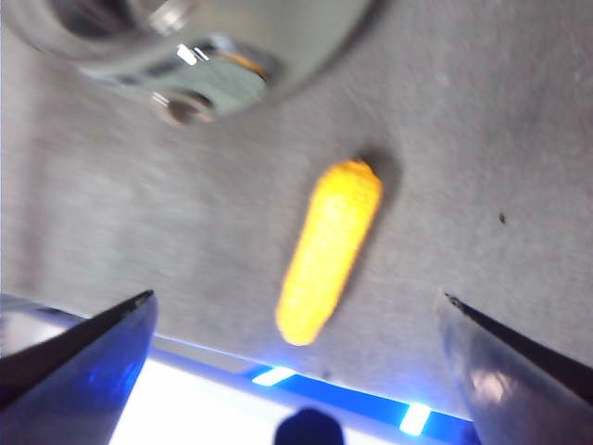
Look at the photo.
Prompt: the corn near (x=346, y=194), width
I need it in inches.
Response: 1.5 in.

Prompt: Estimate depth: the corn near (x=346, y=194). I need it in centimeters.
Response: 25.8 cm.

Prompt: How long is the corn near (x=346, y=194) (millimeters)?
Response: 138 mm.

